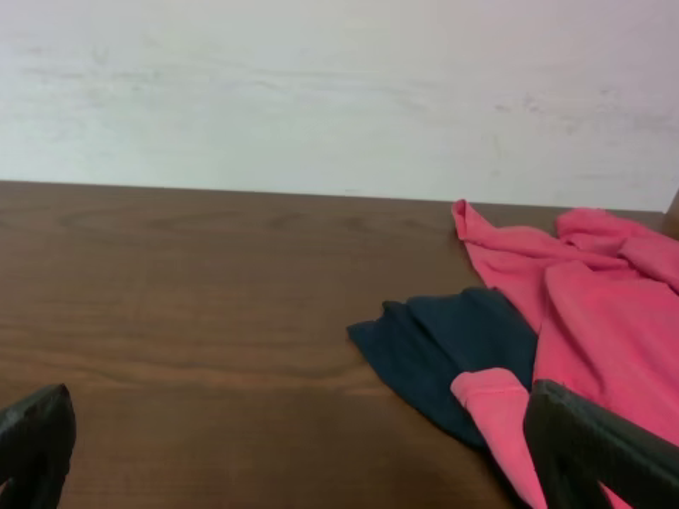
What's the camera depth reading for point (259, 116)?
0.556 m

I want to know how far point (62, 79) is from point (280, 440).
0.487 m

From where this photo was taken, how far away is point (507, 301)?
0.420 m

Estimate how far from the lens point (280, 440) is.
0.286 m

